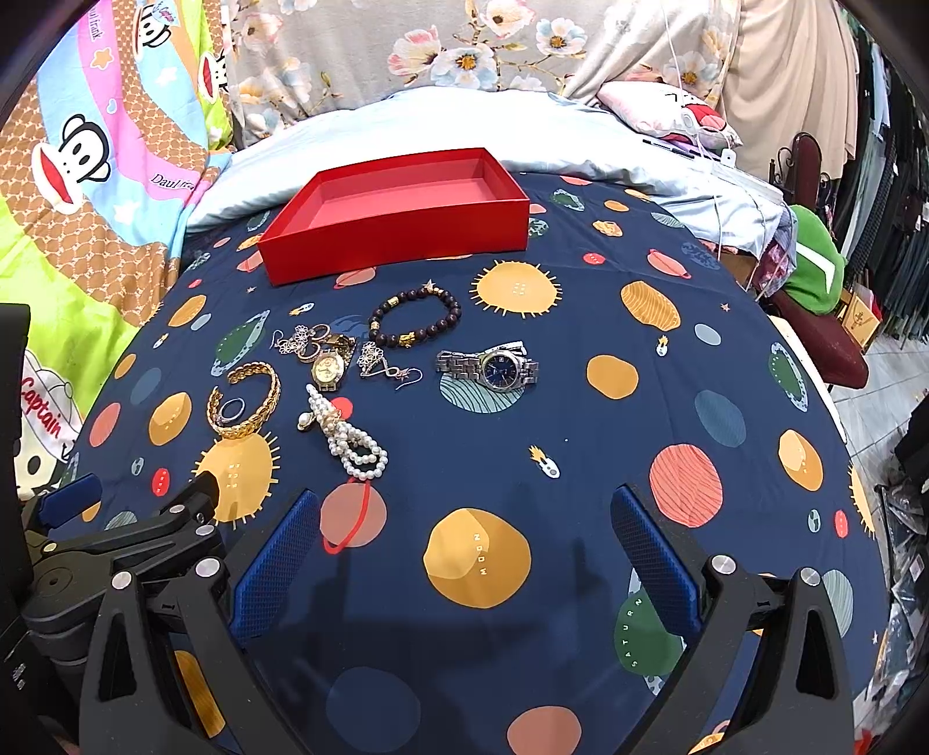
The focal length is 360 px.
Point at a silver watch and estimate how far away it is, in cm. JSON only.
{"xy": [501, 368], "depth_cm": 20.7}
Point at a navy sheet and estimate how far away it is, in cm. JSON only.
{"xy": [424, 640], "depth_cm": 12.4}
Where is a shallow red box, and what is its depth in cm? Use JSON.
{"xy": [388, 192], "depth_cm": 42.9}
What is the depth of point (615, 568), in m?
0.138
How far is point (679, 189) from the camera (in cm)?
45.0
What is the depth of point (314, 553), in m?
0.148
